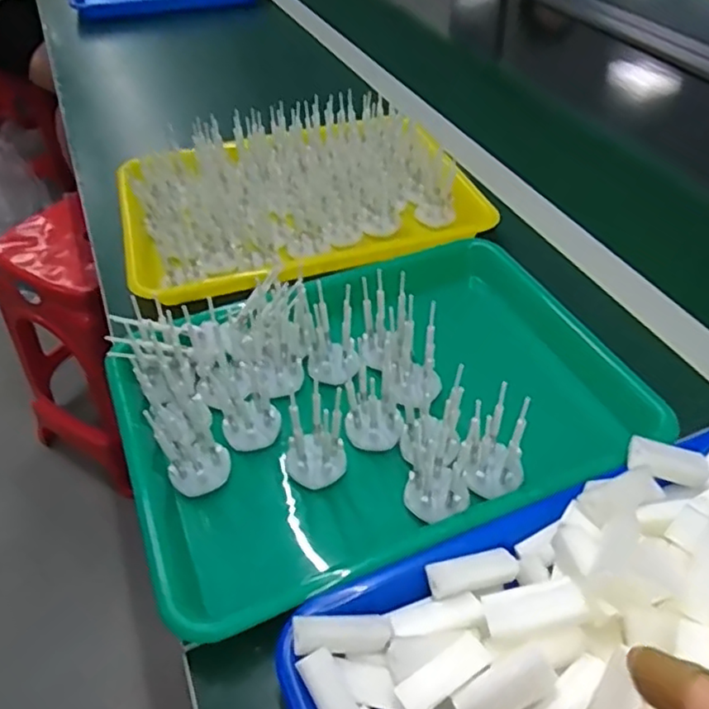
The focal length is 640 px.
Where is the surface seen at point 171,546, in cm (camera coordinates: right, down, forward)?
(-10.8, 11.3, 37.3)

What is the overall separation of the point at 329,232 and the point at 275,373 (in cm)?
18.4

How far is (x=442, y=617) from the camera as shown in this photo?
0.318m

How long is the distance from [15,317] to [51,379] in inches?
9.36

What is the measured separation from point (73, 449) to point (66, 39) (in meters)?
0.758

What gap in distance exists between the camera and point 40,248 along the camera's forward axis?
1.026 meters

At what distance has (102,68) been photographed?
1.202 meters

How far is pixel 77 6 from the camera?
3.419 ft

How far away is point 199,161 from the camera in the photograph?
2.079 ft

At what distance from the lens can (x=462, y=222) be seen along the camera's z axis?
595mm

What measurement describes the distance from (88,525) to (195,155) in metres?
0.831

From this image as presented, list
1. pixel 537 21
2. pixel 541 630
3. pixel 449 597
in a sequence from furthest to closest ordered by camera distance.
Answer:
pixel 537 21 > pixel 449 597 > pixel 541 630

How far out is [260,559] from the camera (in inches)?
15.12

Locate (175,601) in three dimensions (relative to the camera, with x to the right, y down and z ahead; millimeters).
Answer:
(-96, 133, 341)

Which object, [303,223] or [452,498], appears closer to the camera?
[452,498]

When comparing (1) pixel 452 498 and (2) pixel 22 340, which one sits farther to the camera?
(2) pixel 22 340

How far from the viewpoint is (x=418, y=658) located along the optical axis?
0.982 feet

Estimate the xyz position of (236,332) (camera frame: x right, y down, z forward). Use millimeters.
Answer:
(-87, -16, 471)

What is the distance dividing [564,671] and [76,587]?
1.057 metres

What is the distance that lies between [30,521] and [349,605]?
108.2 cm

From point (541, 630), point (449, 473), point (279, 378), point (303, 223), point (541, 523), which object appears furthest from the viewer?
point (303, 223)

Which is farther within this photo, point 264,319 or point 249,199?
point 249,199

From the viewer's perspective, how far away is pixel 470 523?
1.181 ft
